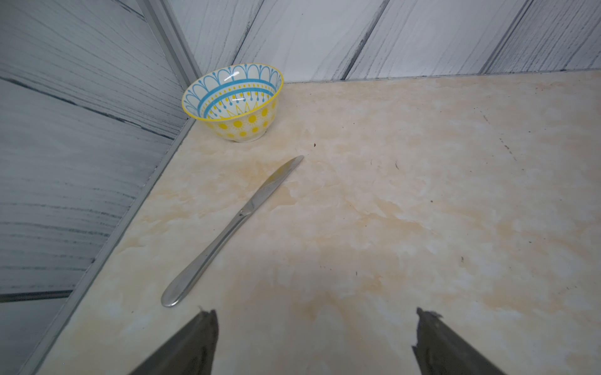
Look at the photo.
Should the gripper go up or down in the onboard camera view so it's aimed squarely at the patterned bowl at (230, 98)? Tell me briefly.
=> Needs to go up.
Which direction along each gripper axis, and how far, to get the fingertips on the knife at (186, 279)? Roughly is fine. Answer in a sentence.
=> The gripper should go 101 mm left, 46 mm down and 65 mm forward.
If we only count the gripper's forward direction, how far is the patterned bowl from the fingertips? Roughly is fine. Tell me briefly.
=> Still 262 mm.
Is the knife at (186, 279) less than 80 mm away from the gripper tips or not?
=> no
